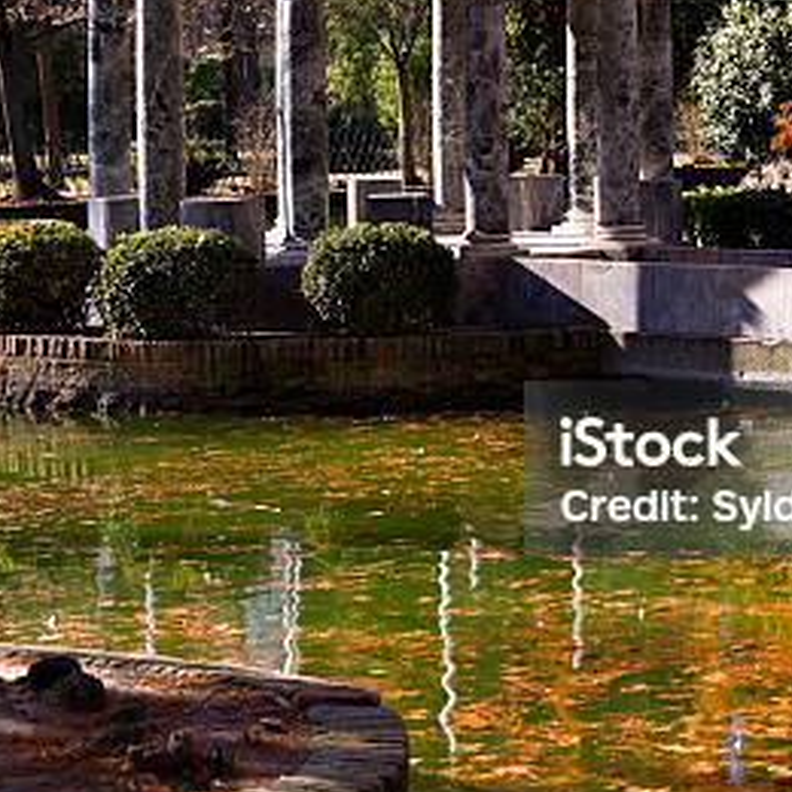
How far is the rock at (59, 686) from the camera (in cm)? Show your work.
Edge pixels: (24, 671), (107, 701)
True size ~ 27.4 cm
Size in pixels = sqrt((107 - 24)**2 + (701 - 671)**2) = 88 px
Focal length ~ 3020 px
Distance from the camera = focal length * true size / size in pixels = 3020 * 27.4 / 88 = 940.3 cm
